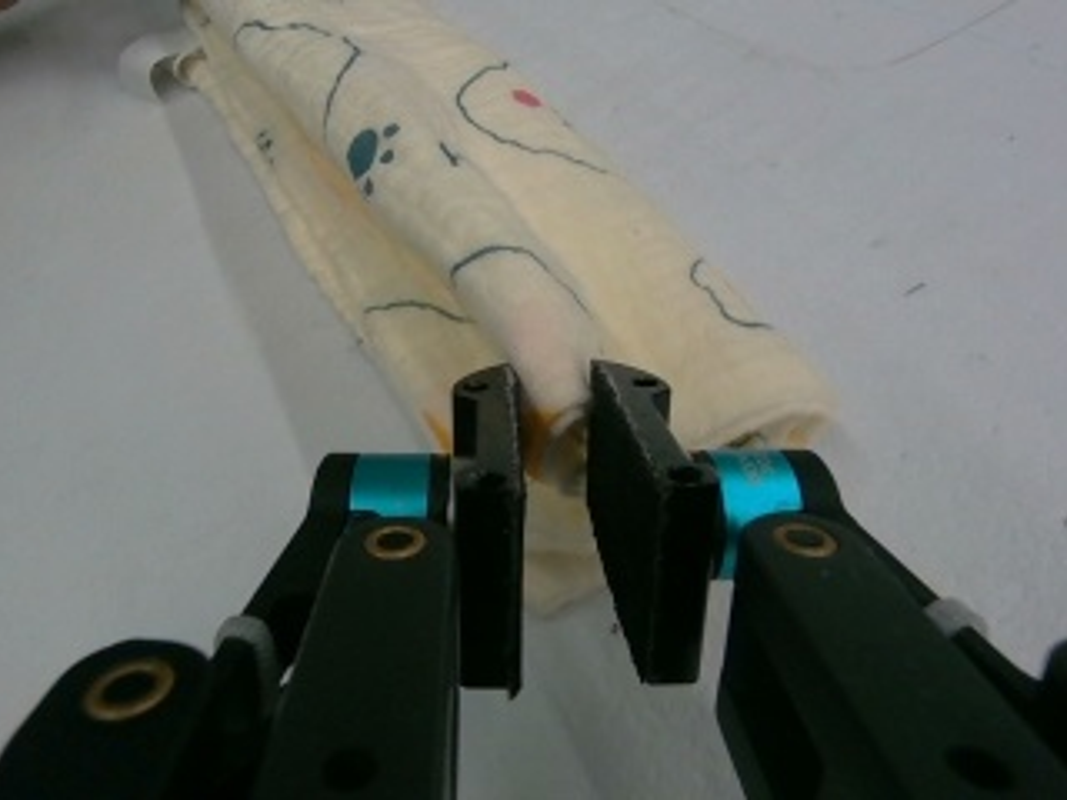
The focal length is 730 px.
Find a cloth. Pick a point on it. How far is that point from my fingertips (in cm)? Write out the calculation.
Where the fingertips would meet: at (536, 441), depth ≈ 11.2 cm
Cloth: at (488, 251), depth ≈ 13.7 cm
Forward = object depth - fingertip depth = 13.7 - 11.2 = 2.5 cm
Right of the fingertips ≈ -0.7 cm
Down from the fingertips ≈ -3.4 cm
Total distance = √(forward² + right² + down²) = √(2.5² + (-0.7)² + (-3.4)²) = 4.3 cm
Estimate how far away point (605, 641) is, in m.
0.12
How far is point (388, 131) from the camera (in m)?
0.17
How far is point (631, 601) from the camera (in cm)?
8.4
